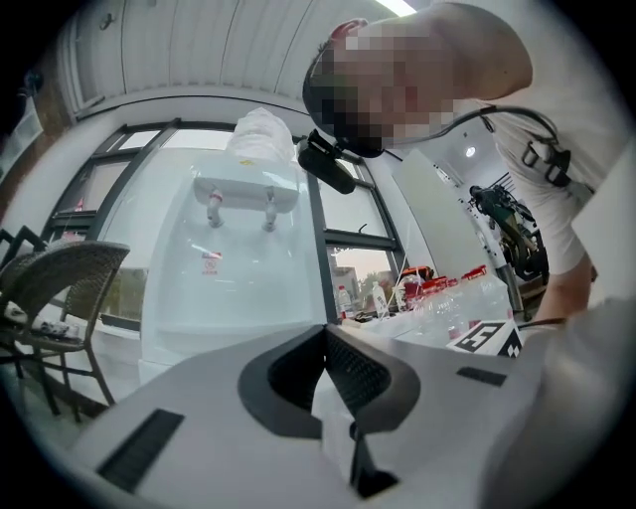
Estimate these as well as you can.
What's the camera depth reading for the spot at 420,216?
a: 335.3 in
b: 93.0 in
c: 176.6 in
d: 49.0 in
d
Quick one: depth of the spot at 397,274?
a: 55.2 in
b: 33.0 in
c: 92.4 in
d: 154.8 in
a
Out of the spot at 249,189 and the spot at 232,284, which one is the farther away?
a: the spot at 232,284
b: the spot at 249,189
b
is the spot at 380,321 further away than 10 in from cam
a: No
b: Yes
b
Need the camera-distance difference: the spot at 368,276 minus the spot at 240,127.
a: 67.0 in
b: 31.0 in
c: 45.6 in
d: 21.1 in
b
